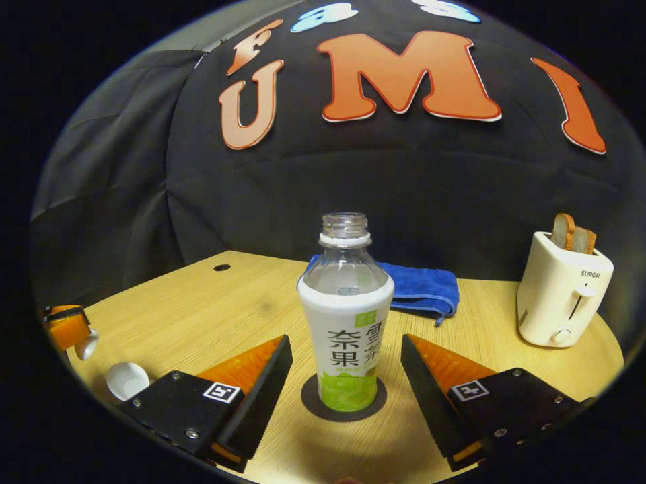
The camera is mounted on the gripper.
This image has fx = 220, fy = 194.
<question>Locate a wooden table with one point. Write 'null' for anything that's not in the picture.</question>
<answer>[194, 309]</answer>
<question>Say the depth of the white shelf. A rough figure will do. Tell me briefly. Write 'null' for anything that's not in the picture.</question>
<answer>null</answer>
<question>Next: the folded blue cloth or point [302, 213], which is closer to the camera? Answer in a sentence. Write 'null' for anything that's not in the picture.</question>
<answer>Comparing the folded blue cloth with point [302, 213], the nearer to the camera is the folded blue cloth.</answer>
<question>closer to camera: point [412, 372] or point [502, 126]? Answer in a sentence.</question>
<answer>Between point [412, 372] and point [502, 126], the one that comes first in depth is point [412, 372].</answer>
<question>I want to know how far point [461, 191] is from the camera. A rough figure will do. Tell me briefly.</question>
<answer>Point [461, 191] lies at roughly 309 millimeters from the camera.</answer>
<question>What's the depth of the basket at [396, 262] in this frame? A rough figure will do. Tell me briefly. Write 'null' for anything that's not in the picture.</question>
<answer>null</answer>
